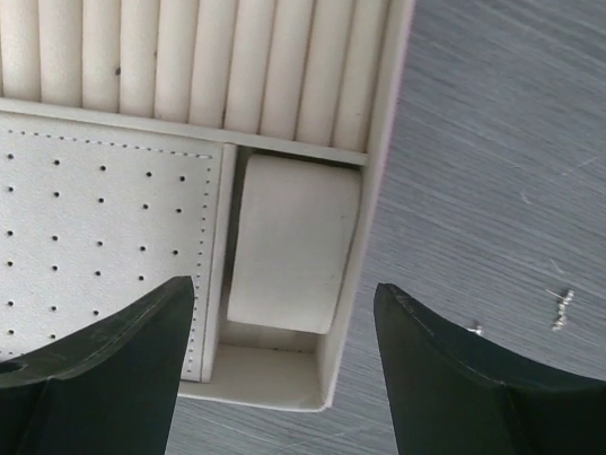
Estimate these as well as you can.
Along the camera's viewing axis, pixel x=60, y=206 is 15.9 cm out.
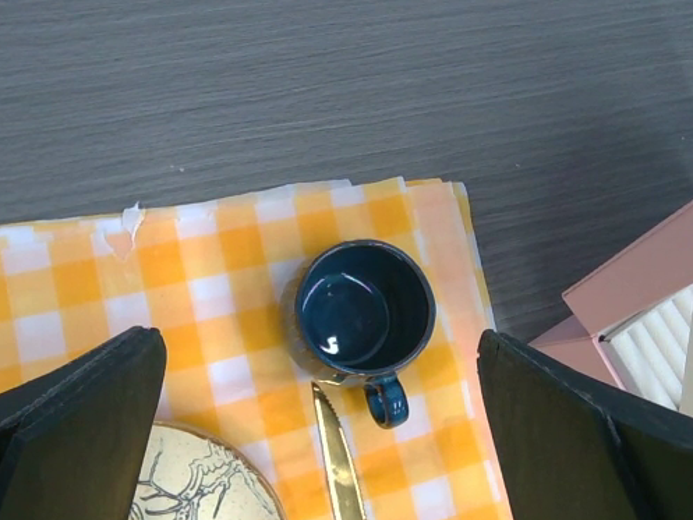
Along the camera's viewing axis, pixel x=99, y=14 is 36.4 cm out.
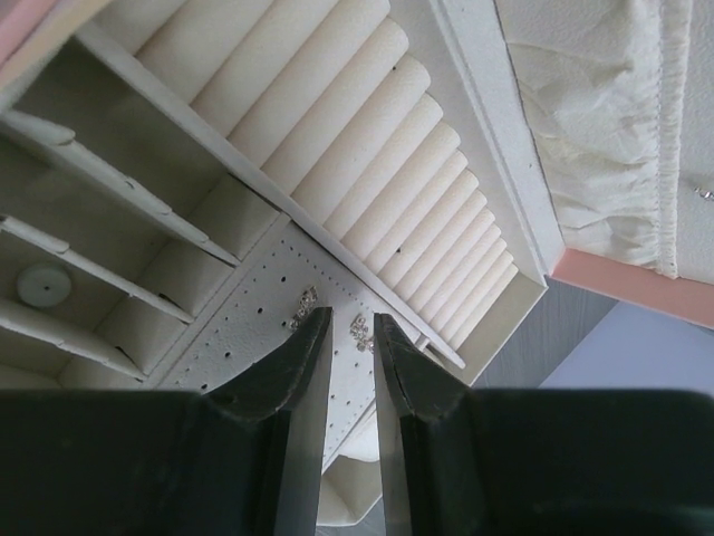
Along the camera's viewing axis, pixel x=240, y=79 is 10.6 cm out.
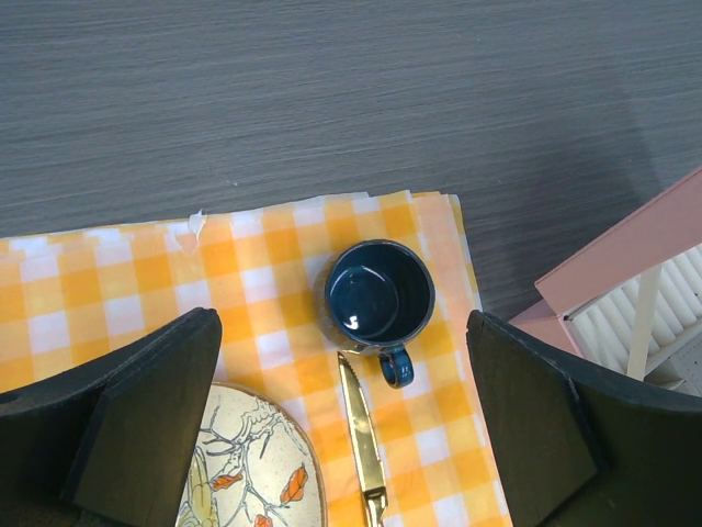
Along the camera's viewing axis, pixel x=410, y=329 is 29.8 cm out.
